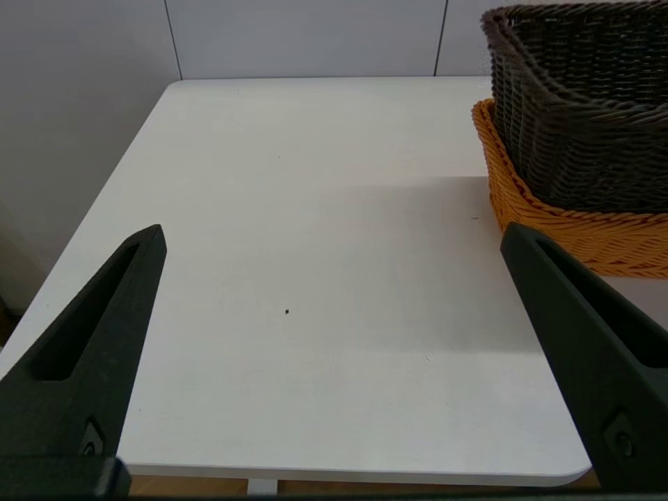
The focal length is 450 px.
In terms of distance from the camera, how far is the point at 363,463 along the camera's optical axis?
0.280m

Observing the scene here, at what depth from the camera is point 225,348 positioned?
337mm

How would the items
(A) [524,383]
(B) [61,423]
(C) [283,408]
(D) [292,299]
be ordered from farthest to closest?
(D) [292,299] > (A) [524,383] > (C) [283,408] > (B) [61,423]

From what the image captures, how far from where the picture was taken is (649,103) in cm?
47.2

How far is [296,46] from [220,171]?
10.83 inches

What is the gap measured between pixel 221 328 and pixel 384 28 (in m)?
0.516

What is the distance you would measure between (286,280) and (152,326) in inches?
4.58

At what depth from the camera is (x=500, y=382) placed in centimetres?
32.5

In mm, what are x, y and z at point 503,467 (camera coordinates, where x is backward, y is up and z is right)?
(-282, -135, 105)

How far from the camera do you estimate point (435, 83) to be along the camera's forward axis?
2.252 ft

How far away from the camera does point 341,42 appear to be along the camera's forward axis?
2.183ft

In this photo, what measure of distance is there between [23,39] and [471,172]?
2.195 ft

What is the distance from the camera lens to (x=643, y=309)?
0.379 metres

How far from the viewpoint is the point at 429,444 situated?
290mm

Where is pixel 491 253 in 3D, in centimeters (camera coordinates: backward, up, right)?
(-42.2, -0.3, 14.4)

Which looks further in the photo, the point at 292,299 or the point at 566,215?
the point at 292,299

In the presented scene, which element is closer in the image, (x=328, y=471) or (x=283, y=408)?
(x=328, y=471)

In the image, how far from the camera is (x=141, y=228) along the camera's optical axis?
428 mm

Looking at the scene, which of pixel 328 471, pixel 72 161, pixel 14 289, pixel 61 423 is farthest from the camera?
pixel 14 289

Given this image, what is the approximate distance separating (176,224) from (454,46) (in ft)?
1.633

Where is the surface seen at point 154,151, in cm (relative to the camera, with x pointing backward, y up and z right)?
(-53.6, 12.1, -21.9)

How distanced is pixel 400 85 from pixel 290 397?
526 millimetres

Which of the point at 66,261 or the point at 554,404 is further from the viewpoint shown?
the point at 66,261
